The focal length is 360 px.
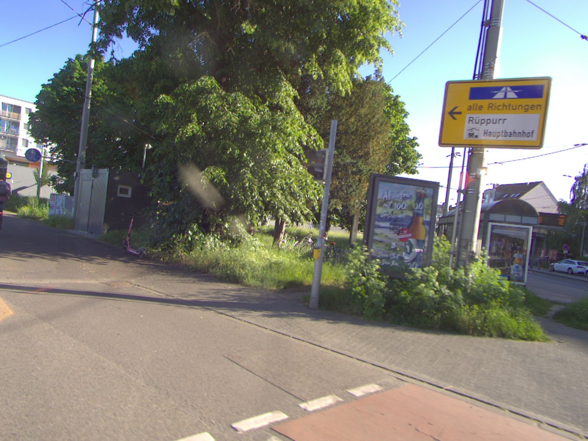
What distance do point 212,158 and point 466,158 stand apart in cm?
640

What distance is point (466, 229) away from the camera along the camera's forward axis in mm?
7395

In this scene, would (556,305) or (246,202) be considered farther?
(556,305)

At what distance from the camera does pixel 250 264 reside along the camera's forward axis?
888cm

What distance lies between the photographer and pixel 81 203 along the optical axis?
49.4 feet

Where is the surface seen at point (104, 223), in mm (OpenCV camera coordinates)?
(-7324, 121, 13774)

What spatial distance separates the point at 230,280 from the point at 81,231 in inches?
390

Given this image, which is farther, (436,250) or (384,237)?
(436,250)

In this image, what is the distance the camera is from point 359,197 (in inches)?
610

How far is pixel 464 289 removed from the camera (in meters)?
6.99

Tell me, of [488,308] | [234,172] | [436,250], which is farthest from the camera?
[234,172]

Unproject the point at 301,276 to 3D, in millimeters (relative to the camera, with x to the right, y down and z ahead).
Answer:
(182, 1385, 9195)

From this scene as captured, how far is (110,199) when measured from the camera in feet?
45.5

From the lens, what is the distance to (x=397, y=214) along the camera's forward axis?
23.6 feet

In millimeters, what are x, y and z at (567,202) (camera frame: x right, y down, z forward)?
(35523, -2240, 48607)

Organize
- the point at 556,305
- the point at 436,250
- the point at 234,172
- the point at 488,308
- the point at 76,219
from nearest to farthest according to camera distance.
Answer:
the point at 488,308 < the point at 436,250 < the point at 234,172 < the point at 556,305 < the point at 76,219

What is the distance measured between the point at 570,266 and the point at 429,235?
39301 millimetres

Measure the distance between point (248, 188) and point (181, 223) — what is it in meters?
2.66

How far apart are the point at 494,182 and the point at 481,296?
2064 cm

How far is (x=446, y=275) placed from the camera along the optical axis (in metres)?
7.19

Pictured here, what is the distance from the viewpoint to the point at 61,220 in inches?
613

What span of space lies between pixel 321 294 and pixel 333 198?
302 inches

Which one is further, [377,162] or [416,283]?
[377,162]
